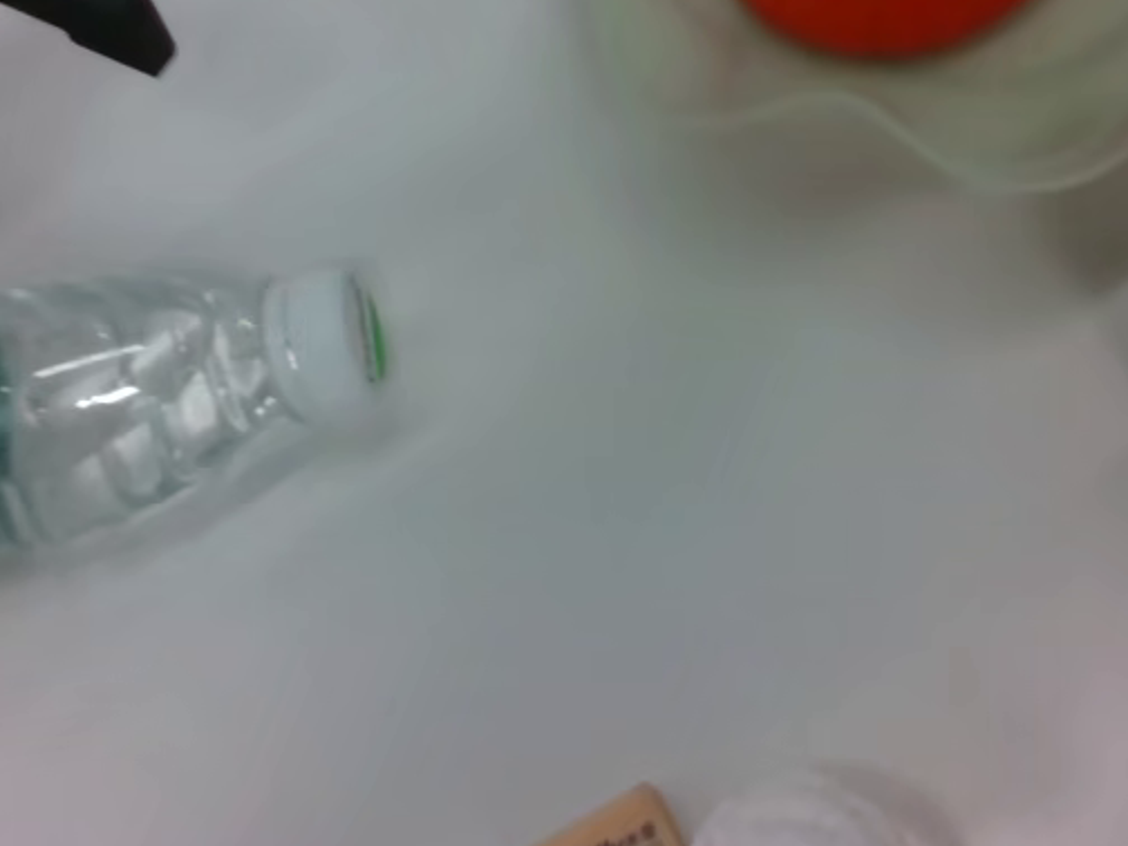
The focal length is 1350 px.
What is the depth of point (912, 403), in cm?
29.0
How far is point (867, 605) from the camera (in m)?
0.27
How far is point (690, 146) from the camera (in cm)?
33.8
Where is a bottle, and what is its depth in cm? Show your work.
Location: (79, 403)
Opposite edges: (63, 286), (104, 524)
Span in pixels = √((104 - 63)² + (524 - 286)²) = 242 px
True span ≈ 5.5 cm
Depth = focal length × true span / span in pixels = 1350 × 5.5 / 242 = 30.7 cm
